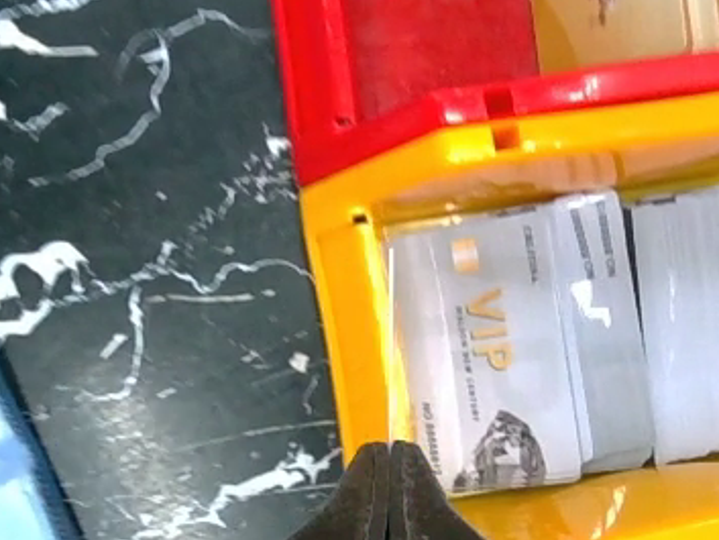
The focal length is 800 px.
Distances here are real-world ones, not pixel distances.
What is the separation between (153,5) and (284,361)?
0.435 feet

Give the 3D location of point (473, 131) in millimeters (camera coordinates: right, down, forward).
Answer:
(29, -35, 207)

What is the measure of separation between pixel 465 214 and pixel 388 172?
2.12 inches

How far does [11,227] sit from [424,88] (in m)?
0.152

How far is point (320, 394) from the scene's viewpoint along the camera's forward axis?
27.9 centimetres

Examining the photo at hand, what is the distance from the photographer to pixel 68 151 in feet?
0.945

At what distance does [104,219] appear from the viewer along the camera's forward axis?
0.937ft

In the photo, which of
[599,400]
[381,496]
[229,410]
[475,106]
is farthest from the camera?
[229,410]

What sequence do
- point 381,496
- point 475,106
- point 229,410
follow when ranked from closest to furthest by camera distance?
1. point 381,496
2. point 475,106
3. point 229,410

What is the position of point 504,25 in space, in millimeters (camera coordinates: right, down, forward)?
(51, -85, 289)

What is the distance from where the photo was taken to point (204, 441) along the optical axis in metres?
0.278

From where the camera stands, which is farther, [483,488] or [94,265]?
[94,265]

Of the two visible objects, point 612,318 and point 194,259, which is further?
point 194,259

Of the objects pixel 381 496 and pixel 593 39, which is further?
pixel 593 39

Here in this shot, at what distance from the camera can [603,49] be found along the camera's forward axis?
10.54 inches

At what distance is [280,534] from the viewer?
0.900 ft

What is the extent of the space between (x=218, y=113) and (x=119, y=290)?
0.071 m

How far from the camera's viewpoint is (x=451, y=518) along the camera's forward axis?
0.333ft

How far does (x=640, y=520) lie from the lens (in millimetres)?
209

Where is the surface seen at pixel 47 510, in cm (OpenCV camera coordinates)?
(-10.6, 8.2, 26.8)

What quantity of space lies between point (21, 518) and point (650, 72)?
9.43 inches

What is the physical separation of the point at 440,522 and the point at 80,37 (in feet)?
0.811

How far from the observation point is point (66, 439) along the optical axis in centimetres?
27.8
